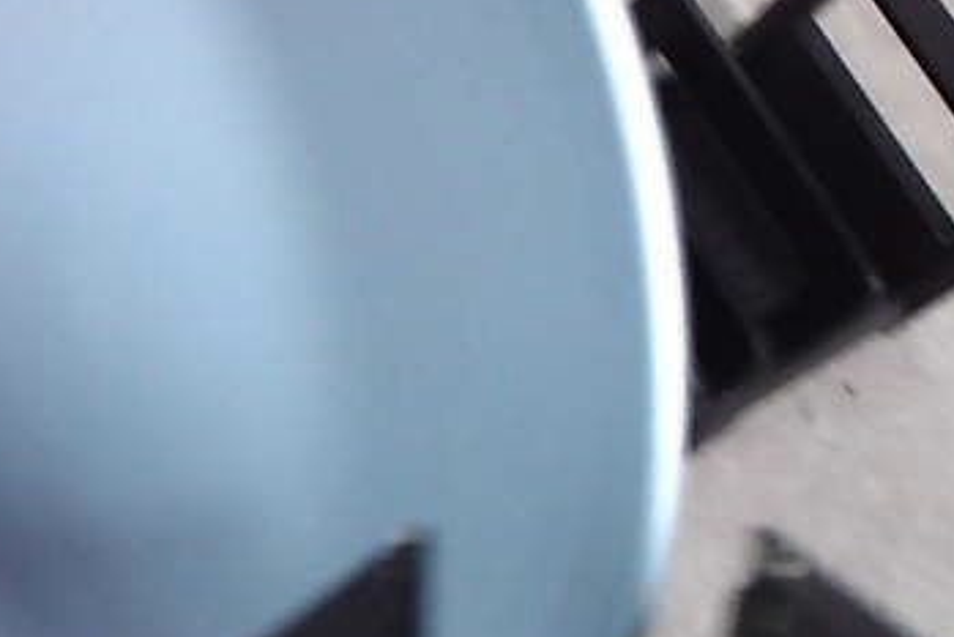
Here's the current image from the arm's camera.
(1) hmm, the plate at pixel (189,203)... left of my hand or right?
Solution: left
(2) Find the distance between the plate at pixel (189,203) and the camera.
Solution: about 17.2cm
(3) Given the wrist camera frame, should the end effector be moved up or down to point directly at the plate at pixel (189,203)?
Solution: up
